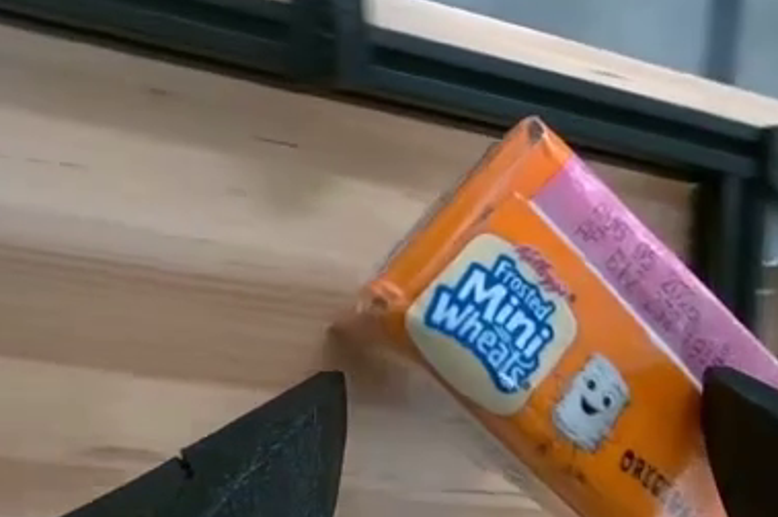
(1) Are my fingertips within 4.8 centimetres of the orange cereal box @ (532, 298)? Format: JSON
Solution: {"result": true}
